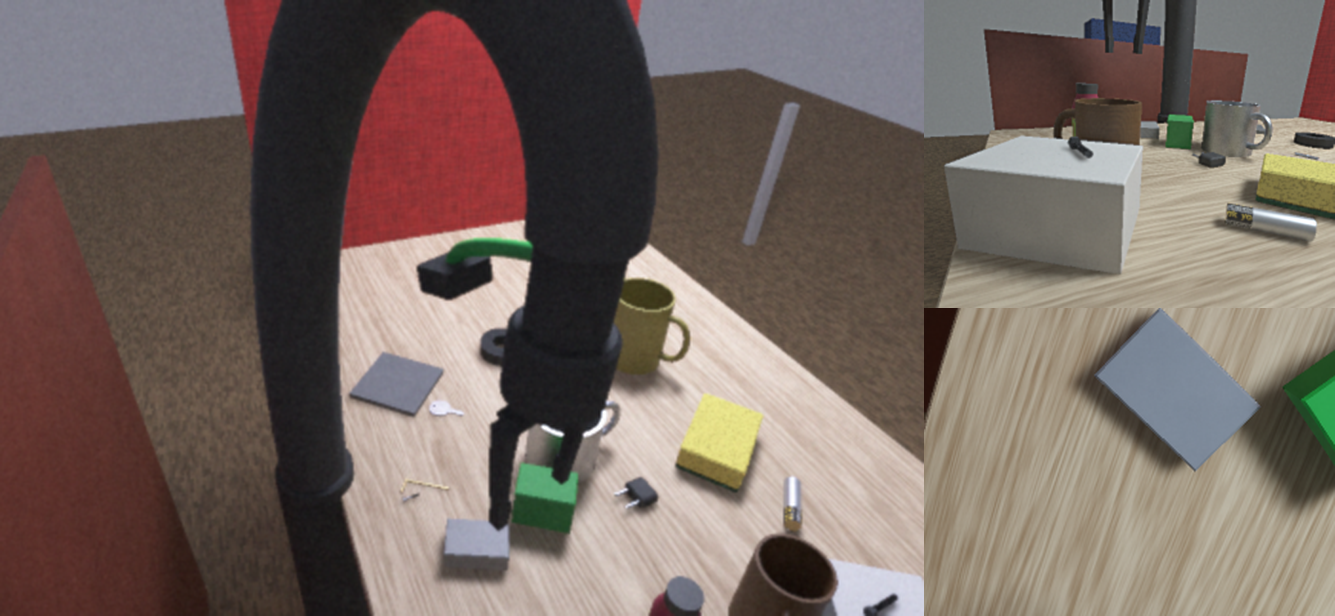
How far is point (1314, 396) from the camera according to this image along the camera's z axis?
0.846 ft

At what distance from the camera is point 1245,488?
32.1 centimetres

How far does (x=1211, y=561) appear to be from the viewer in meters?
0.33

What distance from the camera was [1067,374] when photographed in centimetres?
31.4

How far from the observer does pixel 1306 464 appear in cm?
31.6

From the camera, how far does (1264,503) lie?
12.69 inches

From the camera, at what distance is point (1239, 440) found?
0.32 metres

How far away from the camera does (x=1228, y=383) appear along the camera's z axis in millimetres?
286
